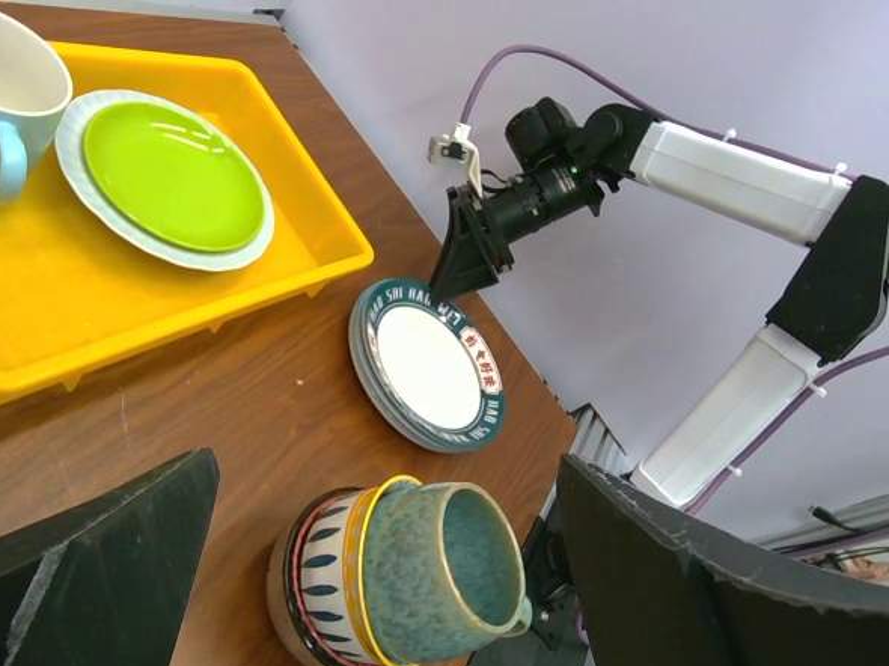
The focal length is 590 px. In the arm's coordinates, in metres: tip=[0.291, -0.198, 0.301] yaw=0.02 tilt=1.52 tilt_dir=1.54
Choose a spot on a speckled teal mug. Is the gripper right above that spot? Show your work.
Speckled teal mug: at (442, 561)
Where the gripper would land: (70, 657)
Error right in the picture: about 0.138 m
Error up in the picture: about 0.041 m
Picture right, in the arm's axes = (cos(yaw), sin(yaw)) = (cos(0.02), sin(0.02)) = (1.000, 0.020)
Picture up, in the arm's axes = (-sin(yaw), cos(yaw)) = (-0.020, 1.000)
Move = error right * picture right + error up * picture up = 0.138 * (1.000, 0.020) + 0.041 * (-0.020, 1.000) = (0.137, 0.044) m
Goal = tip + move = (0.291, -0.198) + (0.137, 0.044) = (0.428, -0.154) m
Length of the move = sqrt(0.137^2 + 0.044^2) = 0.144 m
Lined up (within 0.02 m)? 0.144 >= 0.02, so no
